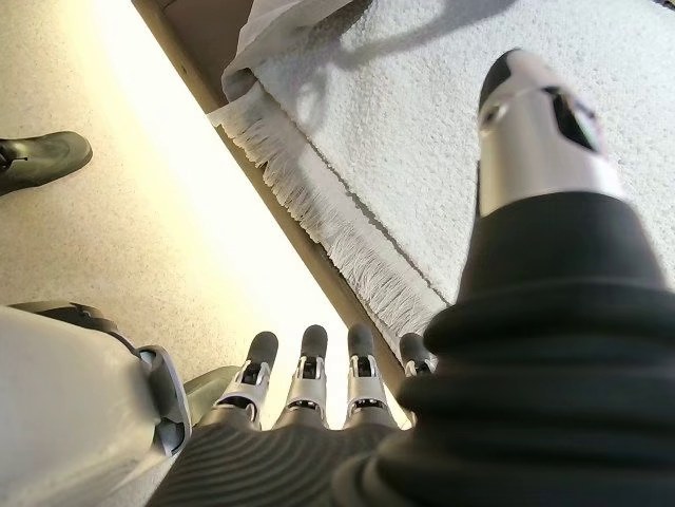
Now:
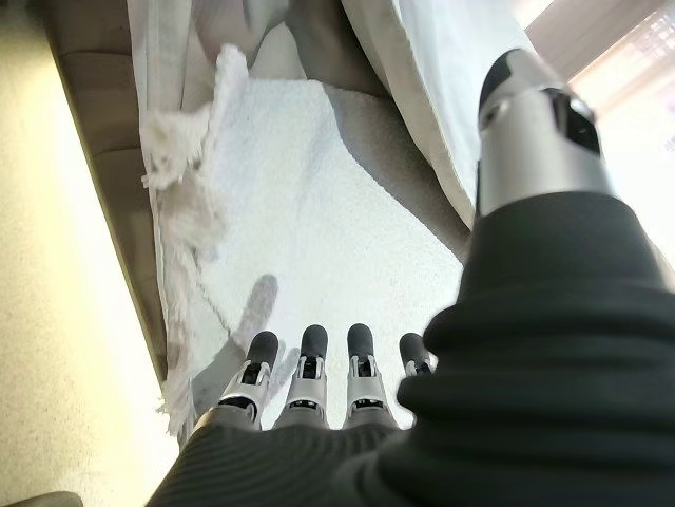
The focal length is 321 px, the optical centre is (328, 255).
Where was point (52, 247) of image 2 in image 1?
[147, 153]
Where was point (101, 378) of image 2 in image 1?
[234, 269]
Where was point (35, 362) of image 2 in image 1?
[173, 261]
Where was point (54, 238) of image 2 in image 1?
[145, 143]
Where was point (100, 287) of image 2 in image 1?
[204, 186]
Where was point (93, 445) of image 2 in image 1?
[246, 326]
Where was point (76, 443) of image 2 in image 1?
[231, 325]
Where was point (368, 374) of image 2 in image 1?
on the gripper
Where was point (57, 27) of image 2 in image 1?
out of view
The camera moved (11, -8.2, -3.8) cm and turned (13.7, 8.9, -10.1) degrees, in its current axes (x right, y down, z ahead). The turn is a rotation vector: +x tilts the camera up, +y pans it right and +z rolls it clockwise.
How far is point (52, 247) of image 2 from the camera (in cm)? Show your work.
In image 1: (147, 153)
Lens distortion: small
Without the rotation = (147, 153) rotated by (-13.7, -8.9, 10.1) degrees = (104, 192)
Parallax in y = 192 - 247 = -55 px
Pixels from centre = 192 - 255 = -63 px
Depth = (focal length * move down - pixels from centre * move ahead) / parallax = (321 * (-8.2) - (-63) * (-3.8)) / (-55) = (-2632.2 - 239.4) / (-55) = -2871.6 / (-55) = 52.2 cm
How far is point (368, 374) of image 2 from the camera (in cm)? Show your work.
In image 1: it moves with the camera, so can't triangulate
Depth: about 10.8 cm
